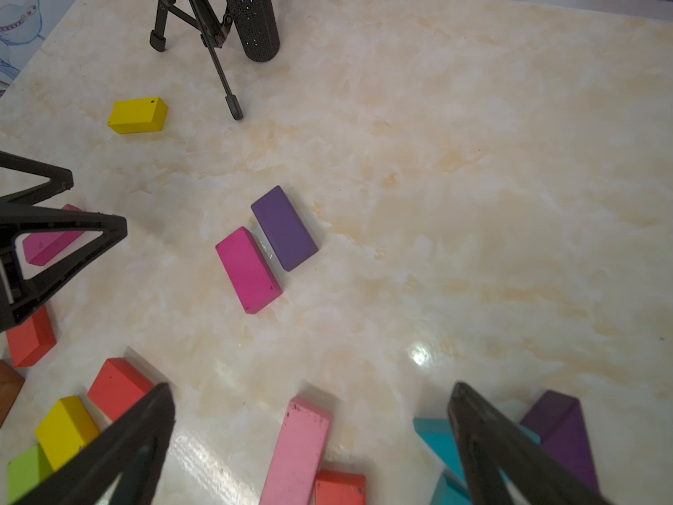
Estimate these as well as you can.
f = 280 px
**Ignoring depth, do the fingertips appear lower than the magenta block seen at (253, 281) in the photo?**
yes

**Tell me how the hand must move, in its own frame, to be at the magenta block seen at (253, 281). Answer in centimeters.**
4.4 left, then 3.2 down, then 11.6 forward

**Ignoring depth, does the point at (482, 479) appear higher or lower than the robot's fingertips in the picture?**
lower

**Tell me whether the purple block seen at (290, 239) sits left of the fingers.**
yes

